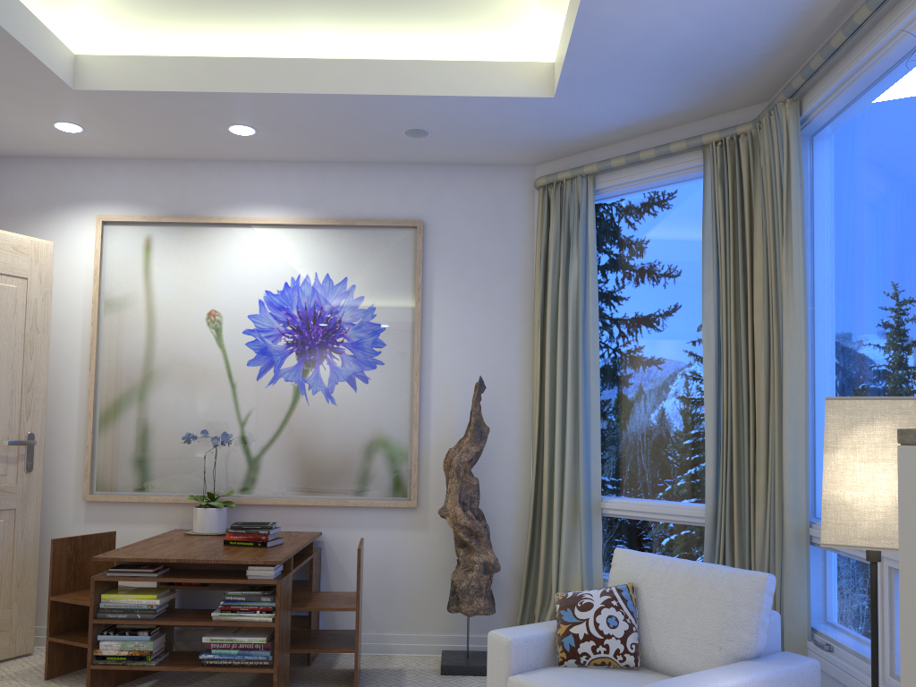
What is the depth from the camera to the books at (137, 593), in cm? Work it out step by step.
Opposite edges: (100, 595), (174, 594)
True size across the view ≈ 29.6 cm
Size in the image = √((174 − 100)² + (595 − 594)²) = 74 px
Focal length ≈ 790 px
Distance from the camera = focal length × true size ÷ size in the image = 790 × 29.6 ÷ 74 = 316.0 cm
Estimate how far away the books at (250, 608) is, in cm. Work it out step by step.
Opposite edges: (218, 607), (274, 609)
True size across the view ≈ 22.7 cm
Size in the image = √((274 − 218)² + (609 − 607)²) = 56 px
Distance from the camera = focal length × true size ÷ size in the image = 790 × 22.7 ÷ 56 = 320.2 cm
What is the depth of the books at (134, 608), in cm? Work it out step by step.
Opposite edges: (98, 608), (166, 607)
True size across the view ≈ 27.2 cm
Size in the image = √((166 − 98)² + (608 − 607)²) = 68 px
Distance from the camera = focal length × true size ÷ size in the image = 790 × 27.2 ÷ 68 = 316.0 cm
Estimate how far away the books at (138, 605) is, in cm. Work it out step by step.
Opposite edges: (99, 605), (163, 605)
True size across the view ≈ 25.7 cm
Size in the image = 163 − 99 = 64 px
Distance from the camera = focal length × true size ÷ size in the image = 790 × 25.7 ÷ 64 = 317.2 cm
